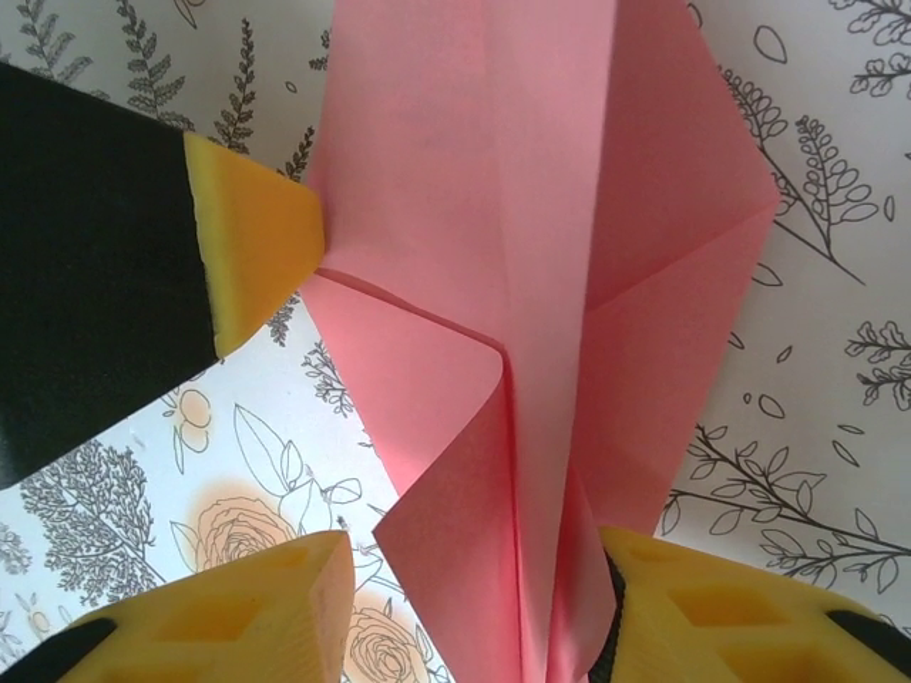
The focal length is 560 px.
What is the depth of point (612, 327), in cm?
10.3
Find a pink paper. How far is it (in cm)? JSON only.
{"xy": [473, 131], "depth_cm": 10.6}
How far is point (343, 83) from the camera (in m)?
0.115
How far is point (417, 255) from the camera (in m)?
0.116
